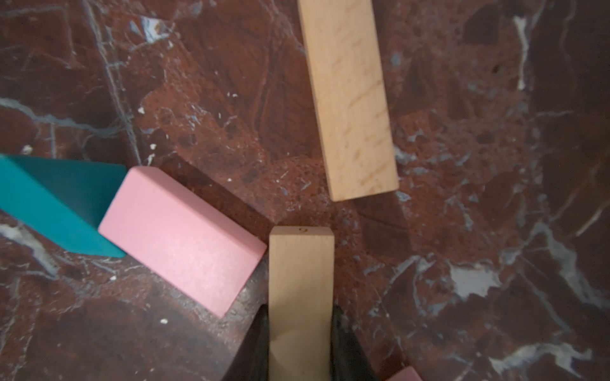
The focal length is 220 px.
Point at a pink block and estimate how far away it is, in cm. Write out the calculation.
Position in the image: (159, 223)
Opposite edges: (117, 192), (245, 282)
Size in the image = √((245 − 117)² + (282 − 192)²) = 156 px
Real size ≈ 5.9 cm
Depth = focal length × real size / size in the image = 220 × 5.9 / 156 = 8.3 cm
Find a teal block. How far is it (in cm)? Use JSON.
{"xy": [58, 195], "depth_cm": 7.1}
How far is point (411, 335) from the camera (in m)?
0.097
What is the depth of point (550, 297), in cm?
9.3
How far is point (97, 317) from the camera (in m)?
0.104
